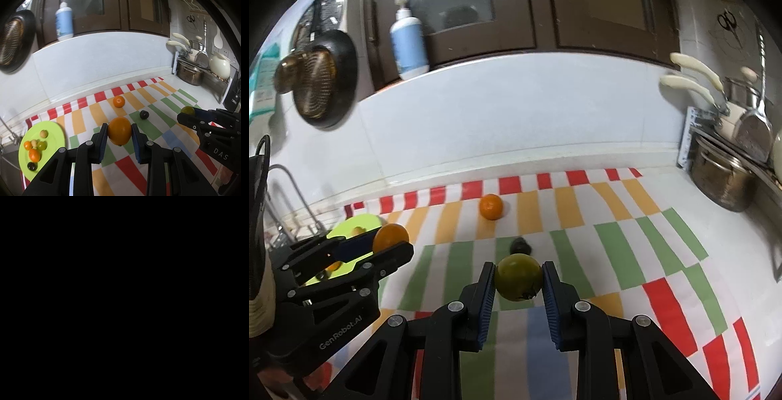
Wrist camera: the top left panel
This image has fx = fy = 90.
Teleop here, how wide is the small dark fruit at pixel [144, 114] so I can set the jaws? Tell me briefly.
It measures about 2.9 centimeters.

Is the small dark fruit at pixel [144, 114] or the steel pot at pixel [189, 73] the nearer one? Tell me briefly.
It looks like the small dark fruit is nearer.

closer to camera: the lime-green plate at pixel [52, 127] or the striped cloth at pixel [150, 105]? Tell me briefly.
The lime-green plate.

